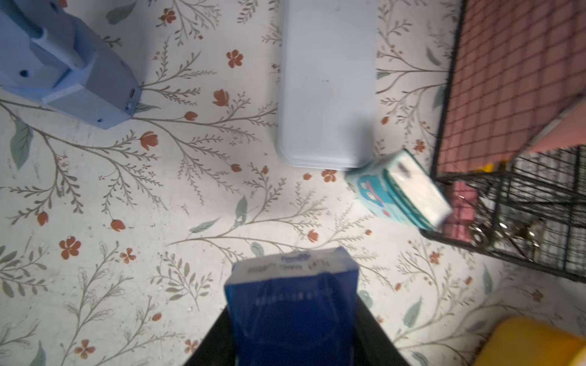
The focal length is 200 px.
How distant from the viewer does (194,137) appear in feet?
0.63

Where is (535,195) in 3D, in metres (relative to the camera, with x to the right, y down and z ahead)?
(0.277, 0.014, 0.232)

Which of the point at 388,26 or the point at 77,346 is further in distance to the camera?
the point at 388,26

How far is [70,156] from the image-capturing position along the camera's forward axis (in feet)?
0.58

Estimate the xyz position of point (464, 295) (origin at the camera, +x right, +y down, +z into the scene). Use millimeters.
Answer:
(187, 114, 221)

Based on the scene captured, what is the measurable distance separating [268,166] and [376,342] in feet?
0.52

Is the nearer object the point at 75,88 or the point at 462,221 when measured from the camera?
the point at 75,88

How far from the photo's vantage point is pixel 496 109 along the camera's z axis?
17.2 centimetres

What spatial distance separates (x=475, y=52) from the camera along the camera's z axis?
209mm

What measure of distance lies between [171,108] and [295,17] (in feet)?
0.45

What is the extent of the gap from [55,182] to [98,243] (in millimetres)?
60

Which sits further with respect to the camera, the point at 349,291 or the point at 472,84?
the point at 472,84

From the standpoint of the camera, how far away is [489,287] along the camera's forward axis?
227 millimetres

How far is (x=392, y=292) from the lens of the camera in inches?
8.24

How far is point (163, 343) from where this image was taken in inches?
7.00

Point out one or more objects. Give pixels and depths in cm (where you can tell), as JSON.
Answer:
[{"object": "wire basket", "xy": [507, 202]}, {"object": "pale case", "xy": [327, 85], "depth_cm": 18.3}, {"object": "blue packet", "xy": [291, 304]}, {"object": "teal packet", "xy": [396, 190], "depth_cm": 14.2}, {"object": "box", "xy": [532, 342], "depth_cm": 19.0}]

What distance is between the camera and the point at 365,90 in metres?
0.19

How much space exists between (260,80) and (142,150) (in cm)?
12.6
